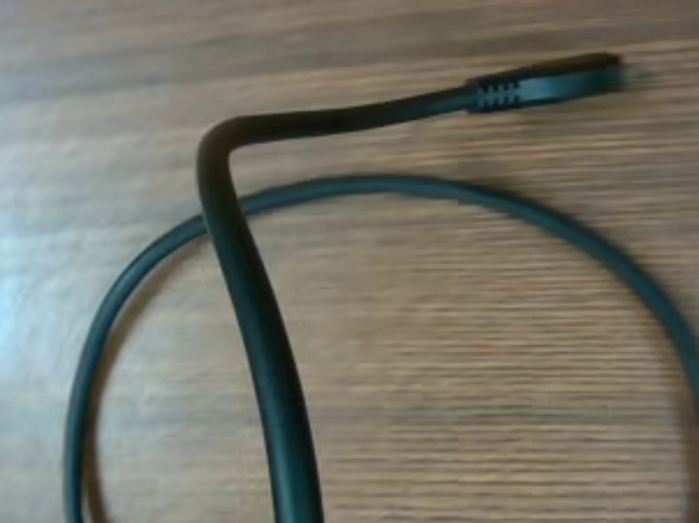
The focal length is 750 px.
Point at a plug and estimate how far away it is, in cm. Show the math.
Position in the image: (579, 77)
Edge pixels: (473, 98), (620, 68)
Size in pixels = sqrt((620 - 473)^2 + (98 - 68)^2) = 150 px
True size ≈ 3.8 cm
Depth = focal length * true size / size in pixels = 750 * 3.8 / 150 = 19.0 cm
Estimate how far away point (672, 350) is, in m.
0.194
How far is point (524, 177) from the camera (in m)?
0.201
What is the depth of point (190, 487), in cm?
22.1
